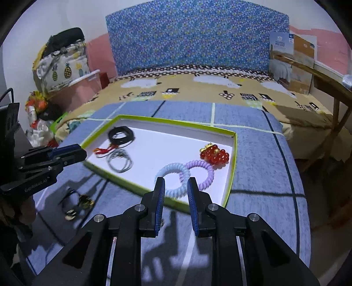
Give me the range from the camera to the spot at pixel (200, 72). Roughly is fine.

1032 mm.

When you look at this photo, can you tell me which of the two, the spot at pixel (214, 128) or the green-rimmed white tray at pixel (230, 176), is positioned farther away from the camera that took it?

The spot at pixel (214, 128).

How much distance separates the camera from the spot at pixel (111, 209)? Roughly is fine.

167 mm.

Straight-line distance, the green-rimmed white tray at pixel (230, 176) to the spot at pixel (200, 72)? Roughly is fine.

1115 mm.

